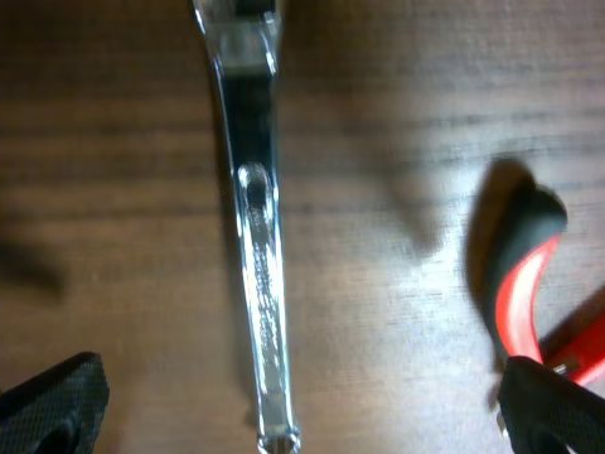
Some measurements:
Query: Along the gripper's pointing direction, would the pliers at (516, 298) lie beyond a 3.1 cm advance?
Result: no
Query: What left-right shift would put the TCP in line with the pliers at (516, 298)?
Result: It comes to 54 mm right.
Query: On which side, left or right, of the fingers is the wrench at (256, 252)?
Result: Left, I think.
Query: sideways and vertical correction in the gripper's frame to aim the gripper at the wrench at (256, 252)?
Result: Move 11 mm left and 25 mm up.
